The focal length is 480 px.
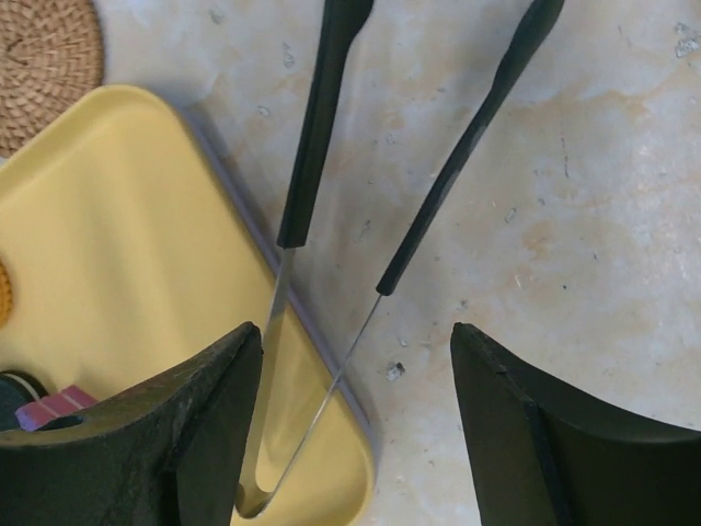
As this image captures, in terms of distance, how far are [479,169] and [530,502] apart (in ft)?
0.46

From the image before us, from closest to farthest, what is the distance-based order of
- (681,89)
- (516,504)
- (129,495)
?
(129,495) < (516,504) < (681,89)

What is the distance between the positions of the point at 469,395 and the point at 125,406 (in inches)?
3.20

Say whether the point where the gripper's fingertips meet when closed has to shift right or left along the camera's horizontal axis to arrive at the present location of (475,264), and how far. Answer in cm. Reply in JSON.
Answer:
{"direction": "right", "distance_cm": 5.0}

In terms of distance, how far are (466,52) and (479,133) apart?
32 millimetres

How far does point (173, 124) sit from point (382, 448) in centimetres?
17.4

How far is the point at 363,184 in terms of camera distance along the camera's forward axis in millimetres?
205

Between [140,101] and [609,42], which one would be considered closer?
[609,42]

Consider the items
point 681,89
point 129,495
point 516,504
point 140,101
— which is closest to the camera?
point 129,495

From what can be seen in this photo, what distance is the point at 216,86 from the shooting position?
0.22 metres

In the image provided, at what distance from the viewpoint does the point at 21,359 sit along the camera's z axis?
0.26 metres

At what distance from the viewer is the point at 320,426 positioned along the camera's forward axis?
218 millimetres

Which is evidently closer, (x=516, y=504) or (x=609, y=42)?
(x=516, y=504)

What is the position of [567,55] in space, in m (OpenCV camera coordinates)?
(0.083, -0.080, 0.177)

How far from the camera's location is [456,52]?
0.19m

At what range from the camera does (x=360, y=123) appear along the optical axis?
201mm

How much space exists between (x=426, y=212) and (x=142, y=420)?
0.14 m

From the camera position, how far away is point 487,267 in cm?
19.6

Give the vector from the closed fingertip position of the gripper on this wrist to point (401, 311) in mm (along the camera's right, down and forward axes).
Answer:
(20, 0, 60)

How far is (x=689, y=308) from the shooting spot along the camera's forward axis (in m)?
0.18

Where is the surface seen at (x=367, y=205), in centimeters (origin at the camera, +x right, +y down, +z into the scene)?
(0.8, -2.5, 20.5)

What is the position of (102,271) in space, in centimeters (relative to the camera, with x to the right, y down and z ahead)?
(-12.1, 0.4, 23.7)

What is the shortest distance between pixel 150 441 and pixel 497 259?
15.5 cm

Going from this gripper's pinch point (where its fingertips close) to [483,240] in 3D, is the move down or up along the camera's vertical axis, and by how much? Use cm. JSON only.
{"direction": "up", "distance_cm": 3.1}

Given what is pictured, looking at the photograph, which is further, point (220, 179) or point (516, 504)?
point (220, 179)

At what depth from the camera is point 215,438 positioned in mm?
103

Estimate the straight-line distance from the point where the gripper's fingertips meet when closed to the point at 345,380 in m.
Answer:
0.08
